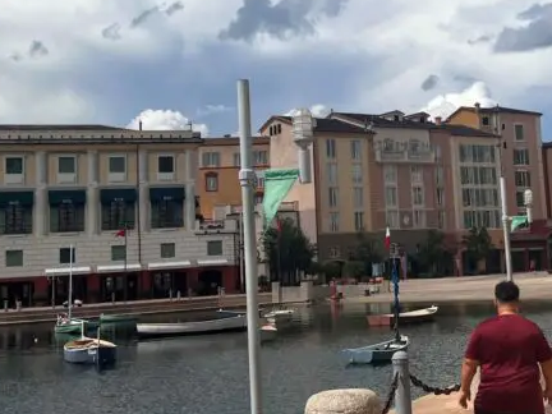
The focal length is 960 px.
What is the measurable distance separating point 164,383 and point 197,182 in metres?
50.7

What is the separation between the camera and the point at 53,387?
3087cm

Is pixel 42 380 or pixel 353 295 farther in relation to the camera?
pixel 353 295

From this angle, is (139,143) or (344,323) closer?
(344,323)

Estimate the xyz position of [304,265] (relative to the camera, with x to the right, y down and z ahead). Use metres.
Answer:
(2.49, 4.77, 80.86)

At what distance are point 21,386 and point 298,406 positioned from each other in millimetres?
12325

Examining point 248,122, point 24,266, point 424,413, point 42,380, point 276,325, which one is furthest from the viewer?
point 24,266

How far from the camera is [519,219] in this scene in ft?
76.4

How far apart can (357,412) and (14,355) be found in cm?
3707

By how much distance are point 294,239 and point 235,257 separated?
22.0ft

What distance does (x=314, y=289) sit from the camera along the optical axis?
72897 mm

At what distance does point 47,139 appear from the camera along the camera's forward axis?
7301cm

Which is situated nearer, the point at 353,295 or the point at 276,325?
the point at 276,325

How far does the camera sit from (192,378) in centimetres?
3073

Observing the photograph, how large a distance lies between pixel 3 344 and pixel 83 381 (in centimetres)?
1900

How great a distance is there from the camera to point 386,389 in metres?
25.7

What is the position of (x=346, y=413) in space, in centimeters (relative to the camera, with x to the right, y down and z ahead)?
(61, 173, 826)

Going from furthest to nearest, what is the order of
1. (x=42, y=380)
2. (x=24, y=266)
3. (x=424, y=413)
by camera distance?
(x=24, y=266), (x=42, y=380), (x=424, y=413)

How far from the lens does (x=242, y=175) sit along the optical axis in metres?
7.43

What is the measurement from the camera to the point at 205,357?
37974 millimetres

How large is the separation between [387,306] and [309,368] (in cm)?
3098

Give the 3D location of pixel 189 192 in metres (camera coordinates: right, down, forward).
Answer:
(-6.49, -1.21, 75.13)

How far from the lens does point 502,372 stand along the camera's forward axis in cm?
755
